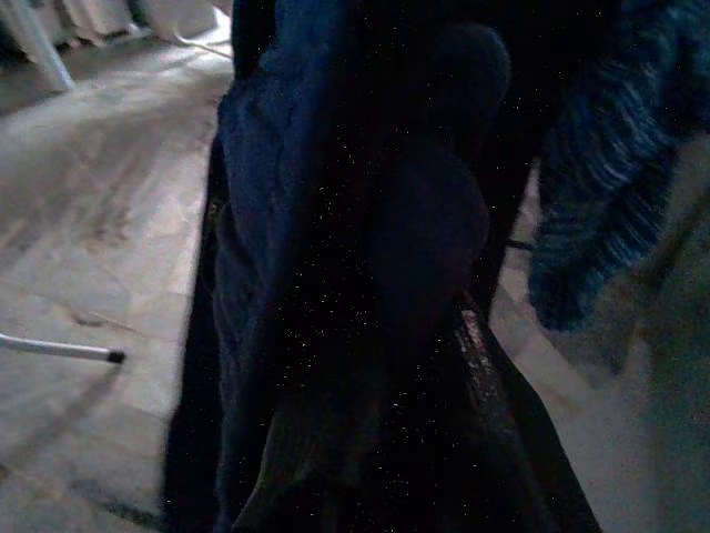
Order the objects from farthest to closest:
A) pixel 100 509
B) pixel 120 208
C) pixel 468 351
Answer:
pixel 120 208
pixel 100 509
pixel 468 351

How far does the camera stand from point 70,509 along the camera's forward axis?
0.694 metres

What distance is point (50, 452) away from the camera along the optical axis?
756 mm

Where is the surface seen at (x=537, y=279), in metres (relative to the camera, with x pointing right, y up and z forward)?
(0.194, -0.021, 0.475)

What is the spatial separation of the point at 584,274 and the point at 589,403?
458 millimetres

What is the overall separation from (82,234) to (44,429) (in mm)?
513

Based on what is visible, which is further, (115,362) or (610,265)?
(115,362)

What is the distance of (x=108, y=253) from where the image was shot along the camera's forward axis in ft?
3.505

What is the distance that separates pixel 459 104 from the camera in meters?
0.070

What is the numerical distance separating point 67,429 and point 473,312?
0.934 metres

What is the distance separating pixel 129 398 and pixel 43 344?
19.9cm

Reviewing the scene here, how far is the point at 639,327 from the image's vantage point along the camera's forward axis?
891 millimetres

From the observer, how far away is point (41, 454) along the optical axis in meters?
0.753

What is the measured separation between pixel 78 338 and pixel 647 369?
3.648 ft

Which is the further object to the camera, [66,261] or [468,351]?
[66,261]

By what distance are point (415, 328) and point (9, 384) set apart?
1.036 metres

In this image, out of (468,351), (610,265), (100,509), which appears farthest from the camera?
(100,509)

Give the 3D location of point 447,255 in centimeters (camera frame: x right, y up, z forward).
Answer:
(1.3, 0.1, 6.1)

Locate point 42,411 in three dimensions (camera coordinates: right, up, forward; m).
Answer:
(-0.564, -0.274, 0.801)

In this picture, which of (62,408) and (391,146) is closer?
(391,146)

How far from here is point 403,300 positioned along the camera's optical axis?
0.201ft

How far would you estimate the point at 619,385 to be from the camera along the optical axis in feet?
2.682

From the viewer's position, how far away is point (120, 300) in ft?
3.169
